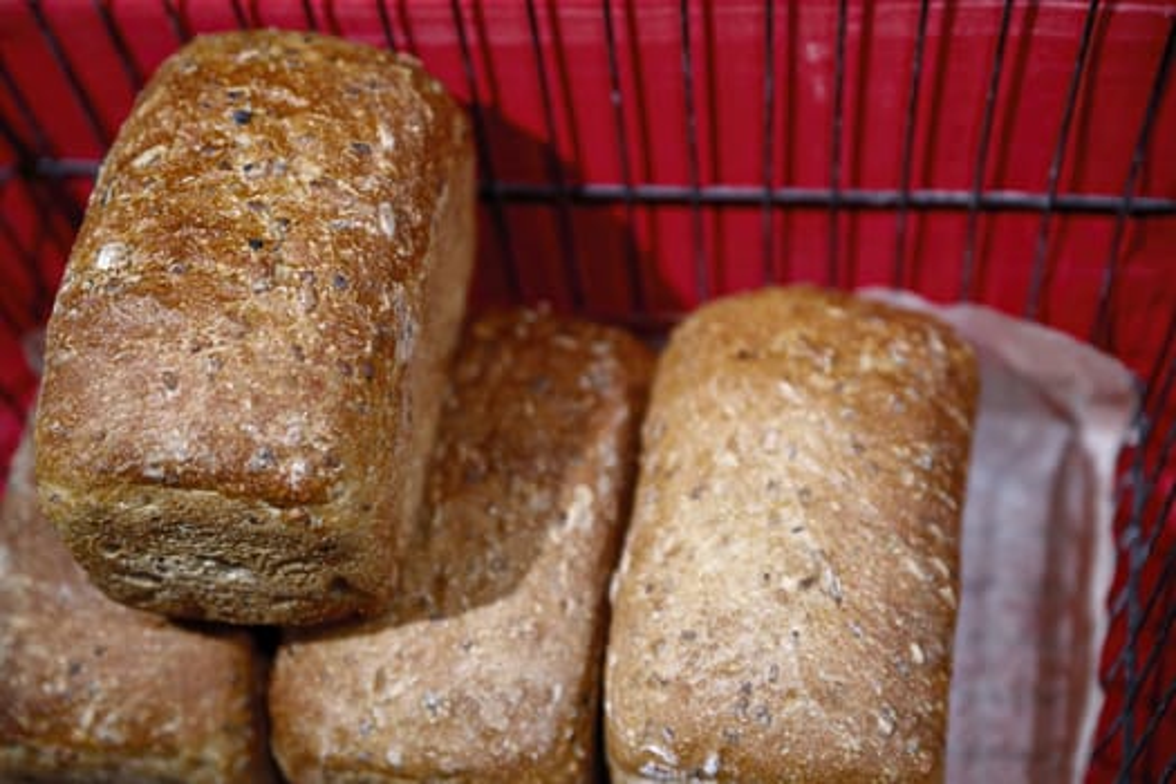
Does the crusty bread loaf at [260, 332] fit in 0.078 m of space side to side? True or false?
false
